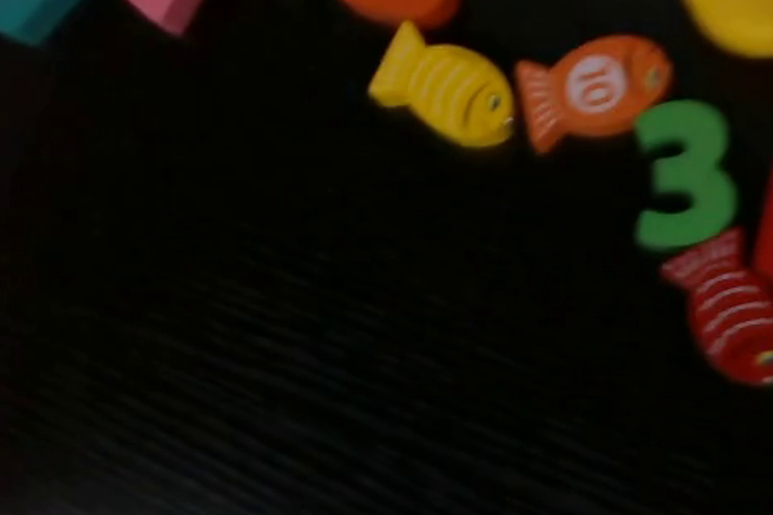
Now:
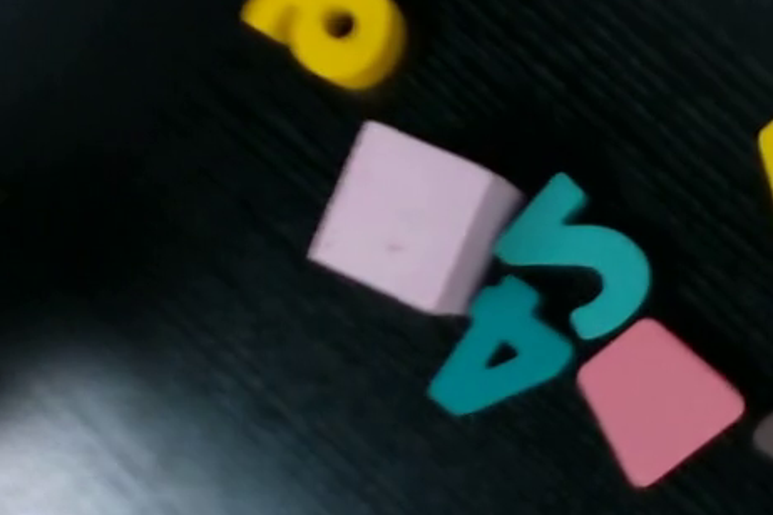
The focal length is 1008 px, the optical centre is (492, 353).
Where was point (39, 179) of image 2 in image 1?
out of view
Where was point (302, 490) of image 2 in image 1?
out of view
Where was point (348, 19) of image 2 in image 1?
out of view
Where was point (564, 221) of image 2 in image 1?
out of view
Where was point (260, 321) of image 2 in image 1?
out of view
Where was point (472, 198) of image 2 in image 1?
out of view
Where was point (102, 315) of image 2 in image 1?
out of view
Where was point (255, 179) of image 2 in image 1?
out of view
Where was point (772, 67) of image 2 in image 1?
out of view
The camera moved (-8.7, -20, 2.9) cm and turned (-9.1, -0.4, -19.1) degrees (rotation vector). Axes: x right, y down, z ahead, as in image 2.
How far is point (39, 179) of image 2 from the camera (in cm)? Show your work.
In image 1: out of view, so can't triangulate
Depth ≈ 29.0 cm
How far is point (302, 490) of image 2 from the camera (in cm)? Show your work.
In image 1: out of view, so can't triangulate
Depth ≈ 27.4 cm
